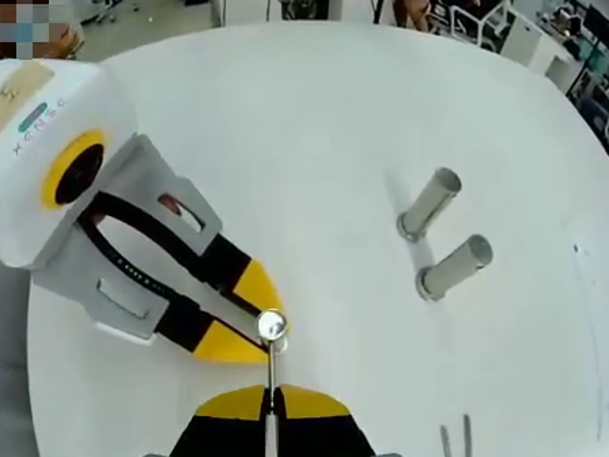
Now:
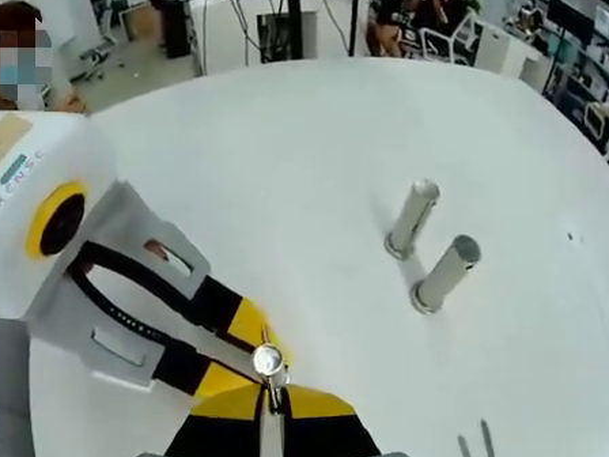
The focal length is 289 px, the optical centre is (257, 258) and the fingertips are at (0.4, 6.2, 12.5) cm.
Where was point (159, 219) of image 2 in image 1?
[175, 174]
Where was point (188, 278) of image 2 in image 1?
[198, 234]
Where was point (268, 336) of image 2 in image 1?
[273, 300]
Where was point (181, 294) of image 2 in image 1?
[190, 250]
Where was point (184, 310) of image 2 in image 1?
[191, 266]
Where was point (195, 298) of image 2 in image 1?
[204, 255]
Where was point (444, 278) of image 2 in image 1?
[452, 270]
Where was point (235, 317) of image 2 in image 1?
[242, 277]
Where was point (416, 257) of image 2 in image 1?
[427, 243]
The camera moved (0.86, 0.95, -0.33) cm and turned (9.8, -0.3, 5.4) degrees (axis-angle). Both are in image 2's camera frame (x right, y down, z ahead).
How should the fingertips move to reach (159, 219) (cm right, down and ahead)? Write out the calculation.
Match in image 1: (175, 174)
Lens distortion: too large to triangulate
Depth by eye: about 13.4 cm
Right of the camera: about -4.8 cm
Down from the camera: about -1.9 cm
From the fingertips = (right, down, depth) - fingertips = (-4.8, -1.9, 13.4) - (0.4, 6.2, 12.5) = (-5.2, -8.1, 0.9) cm
Between the fingers? no
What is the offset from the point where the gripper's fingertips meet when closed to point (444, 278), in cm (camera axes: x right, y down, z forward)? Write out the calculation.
Match in image 1: (452, 270)
Lens distortion: too large to triangulate
Depth by eye: about 14.6 cm
Right of the camera: about 11.2 cm
Down from the camera: about 1.2 cm
From the fingertips = (right, down, depth) - fingertips = (11.2, 1.2, 14.6) - (0.4, 6.2, 12.5) = (10.8, -5.0, 2.1) cm
Between the fingers? no
